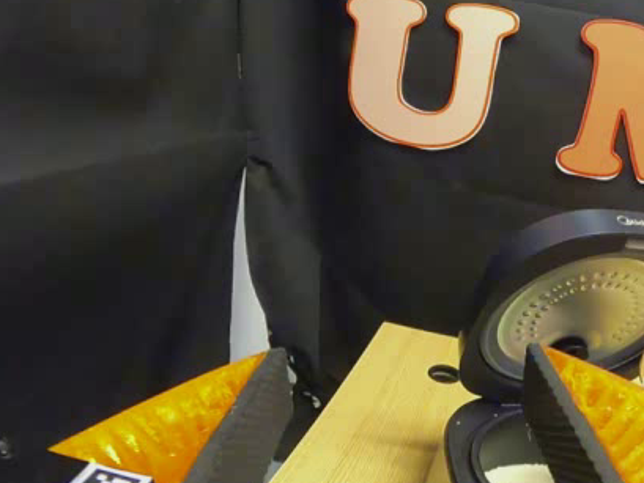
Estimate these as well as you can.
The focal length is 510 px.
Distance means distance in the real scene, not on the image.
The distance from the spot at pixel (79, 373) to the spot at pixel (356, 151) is 724 mm.
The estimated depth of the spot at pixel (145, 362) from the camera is 941 mm.
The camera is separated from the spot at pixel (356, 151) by 1014 mm.
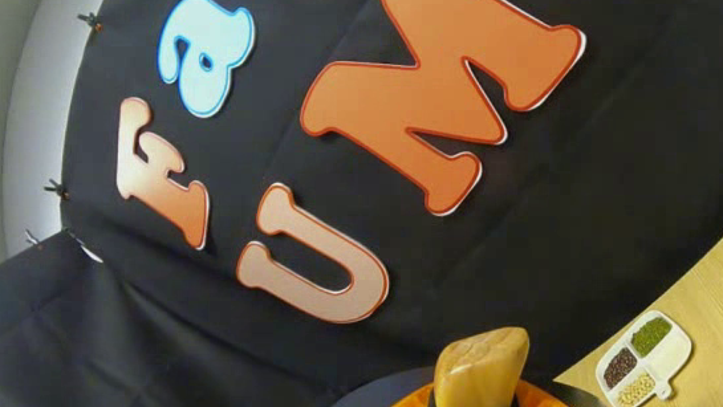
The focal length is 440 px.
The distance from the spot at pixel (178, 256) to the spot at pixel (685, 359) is 1086 mm.
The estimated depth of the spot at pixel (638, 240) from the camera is 569 mm.
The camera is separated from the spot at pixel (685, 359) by 419 mm.
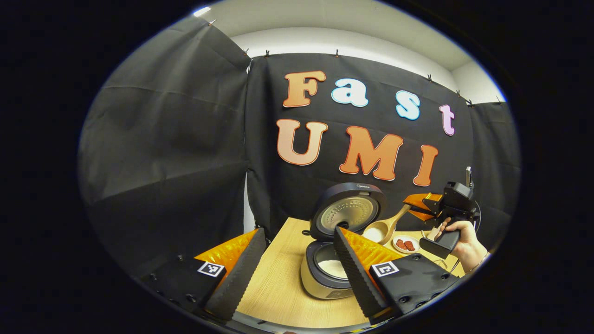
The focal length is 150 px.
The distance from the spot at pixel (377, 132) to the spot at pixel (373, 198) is 592 mm.
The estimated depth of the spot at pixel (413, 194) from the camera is 763 mm.
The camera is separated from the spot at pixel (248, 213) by 1107 mm.
